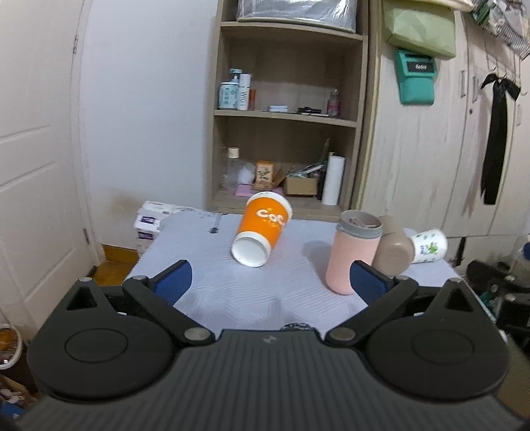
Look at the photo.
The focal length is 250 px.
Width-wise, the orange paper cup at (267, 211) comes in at 6.9 centimetres.
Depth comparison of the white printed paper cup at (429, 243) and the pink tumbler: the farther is the white printed paper cup.
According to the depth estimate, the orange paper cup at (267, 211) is 42.7 centimetres from the camera.
